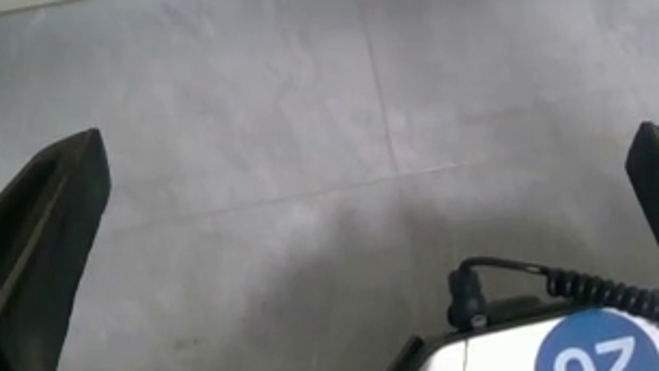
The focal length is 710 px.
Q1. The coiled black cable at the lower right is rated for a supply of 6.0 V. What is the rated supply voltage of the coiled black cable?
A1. 6.0 V

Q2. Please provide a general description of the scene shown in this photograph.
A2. The view looks towards a plain grey surface, apparently a floor, crossed by thin lines that meet near the middle. Dark gripper fingers intrude at the left and right edges. At the lower right there is a white device with a blue circular label and a black coiled cable.

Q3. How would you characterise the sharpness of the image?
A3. The image is rather soft and slightly blurred.

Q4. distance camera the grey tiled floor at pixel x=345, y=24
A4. ~79.7 cm.

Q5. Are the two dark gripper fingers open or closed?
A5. The gripper fingers are open, with a wide gap between them.

